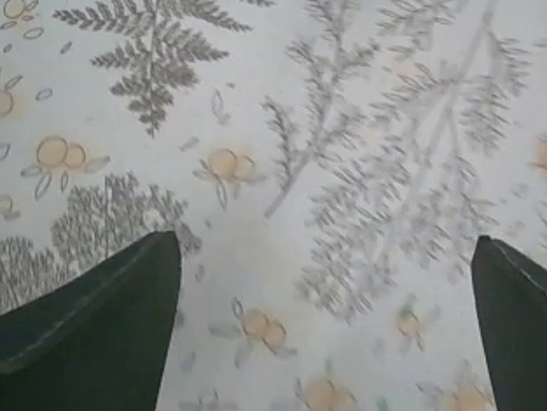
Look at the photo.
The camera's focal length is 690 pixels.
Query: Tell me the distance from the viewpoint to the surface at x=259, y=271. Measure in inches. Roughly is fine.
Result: approximately 10 inches
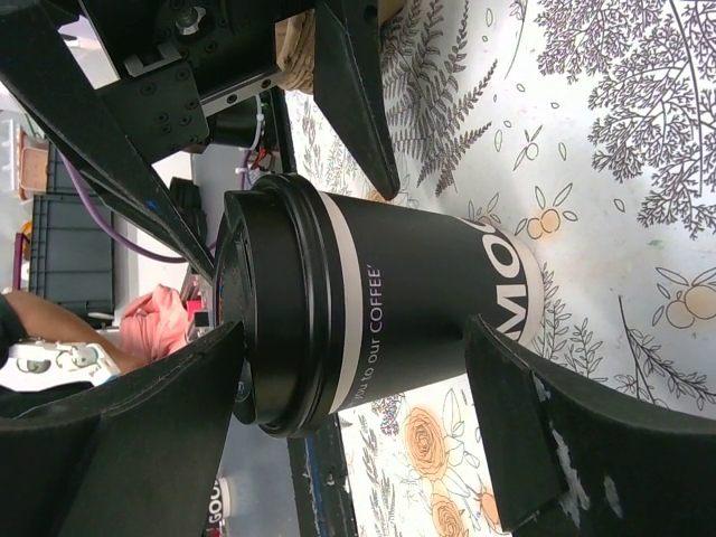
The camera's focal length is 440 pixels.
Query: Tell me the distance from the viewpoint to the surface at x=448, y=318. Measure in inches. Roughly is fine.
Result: approximately 6 inches
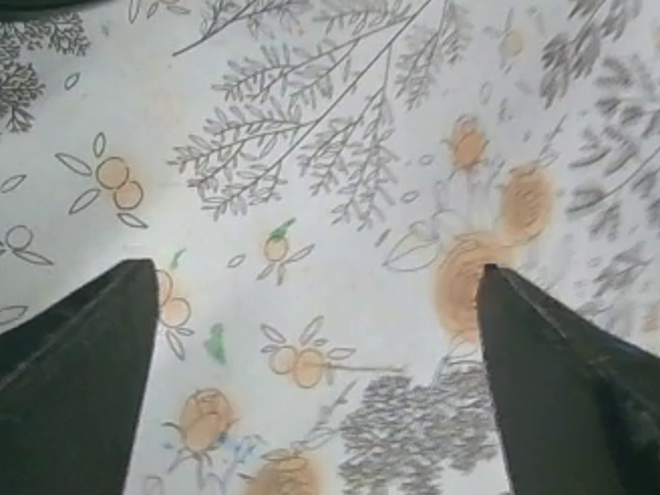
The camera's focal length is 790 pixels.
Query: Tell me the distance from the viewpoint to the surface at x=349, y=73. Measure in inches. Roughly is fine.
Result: approximately 11 inches
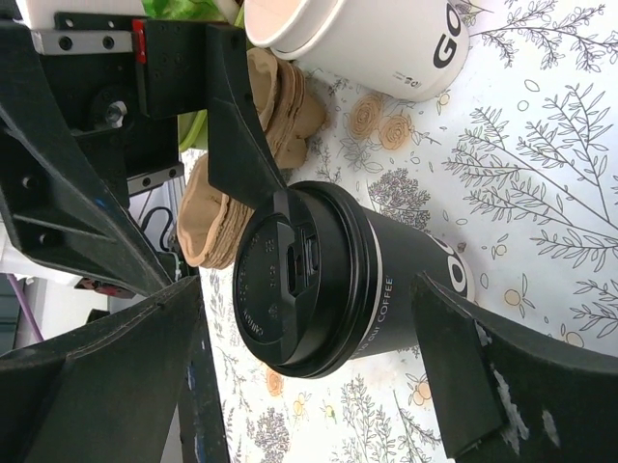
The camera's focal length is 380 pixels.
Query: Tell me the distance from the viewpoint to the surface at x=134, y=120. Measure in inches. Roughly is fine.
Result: approximately 8 inches
